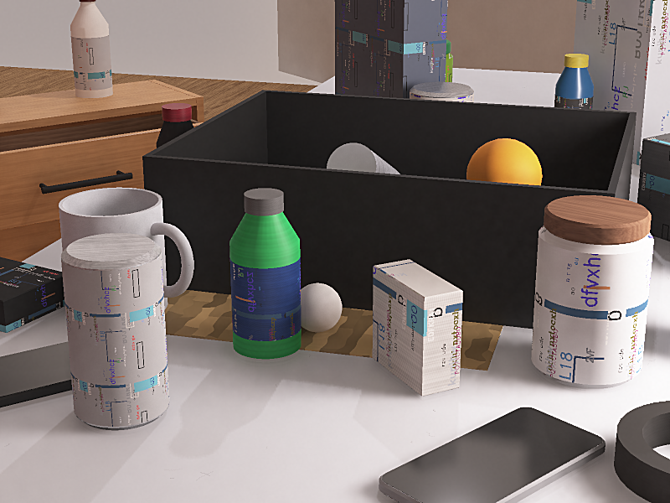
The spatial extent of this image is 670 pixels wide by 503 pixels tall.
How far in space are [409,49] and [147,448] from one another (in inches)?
28.63

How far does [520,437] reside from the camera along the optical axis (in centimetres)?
75.7

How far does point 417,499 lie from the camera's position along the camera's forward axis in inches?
26.99

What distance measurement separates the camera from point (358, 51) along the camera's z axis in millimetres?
1442

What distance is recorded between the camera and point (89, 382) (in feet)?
2.532

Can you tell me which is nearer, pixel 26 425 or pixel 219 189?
pixel 26 425

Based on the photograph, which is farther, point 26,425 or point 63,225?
point 63,225

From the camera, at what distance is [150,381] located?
2.558 ft

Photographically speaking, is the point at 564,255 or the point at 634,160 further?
the point at 634,160

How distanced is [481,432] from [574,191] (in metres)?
0.231

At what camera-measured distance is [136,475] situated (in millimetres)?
728

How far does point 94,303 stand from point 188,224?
0.265m

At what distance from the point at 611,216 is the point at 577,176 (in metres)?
0.382

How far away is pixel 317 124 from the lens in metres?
1.257

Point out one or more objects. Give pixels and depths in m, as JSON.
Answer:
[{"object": "can", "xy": [115, 329], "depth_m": 0.756}, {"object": "ball", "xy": [319, 308], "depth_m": 0.916}]

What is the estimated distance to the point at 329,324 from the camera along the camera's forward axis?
36.40 inches

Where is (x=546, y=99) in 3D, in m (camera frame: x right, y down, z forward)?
(0.331, -0.238, 1.804)

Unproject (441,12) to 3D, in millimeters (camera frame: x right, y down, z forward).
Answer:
(126, -281, 1361)
